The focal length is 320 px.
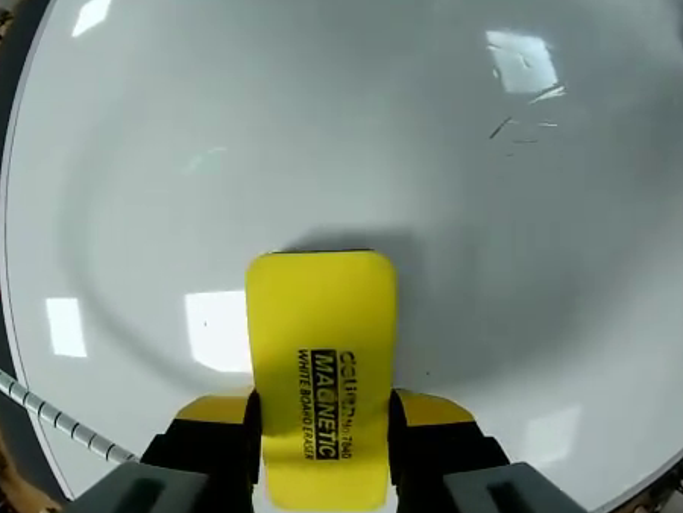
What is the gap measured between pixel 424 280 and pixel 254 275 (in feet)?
0.227

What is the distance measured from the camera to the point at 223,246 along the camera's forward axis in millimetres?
131

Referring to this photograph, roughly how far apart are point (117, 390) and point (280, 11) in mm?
224

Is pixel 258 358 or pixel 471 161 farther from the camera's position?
pixel 471 161

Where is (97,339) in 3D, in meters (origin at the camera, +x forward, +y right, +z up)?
(0.136, -0.135, -0.047)

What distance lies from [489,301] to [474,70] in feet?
0.349

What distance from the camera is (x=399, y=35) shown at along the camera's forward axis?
125mm

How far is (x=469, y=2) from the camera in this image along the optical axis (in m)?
0.122

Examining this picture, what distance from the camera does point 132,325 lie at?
0.134 m

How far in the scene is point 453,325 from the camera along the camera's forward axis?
126 mm

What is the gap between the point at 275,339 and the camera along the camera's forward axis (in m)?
0.091

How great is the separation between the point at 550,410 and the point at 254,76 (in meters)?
0.219

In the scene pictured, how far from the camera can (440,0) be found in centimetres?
12.3

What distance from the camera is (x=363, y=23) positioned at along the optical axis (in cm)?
12.6

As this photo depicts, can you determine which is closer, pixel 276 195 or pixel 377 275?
pixel 377 275

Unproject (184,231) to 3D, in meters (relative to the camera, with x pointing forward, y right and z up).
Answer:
(0.132, -0.071, 0.011)

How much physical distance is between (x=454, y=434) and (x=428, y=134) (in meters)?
0.113

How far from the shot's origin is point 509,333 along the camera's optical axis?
125 mm

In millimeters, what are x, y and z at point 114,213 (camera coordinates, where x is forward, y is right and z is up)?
(134, -116, 22)

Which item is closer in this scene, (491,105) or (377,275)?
(377,275)

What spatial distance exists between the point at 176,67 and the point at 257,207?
0.309 ft
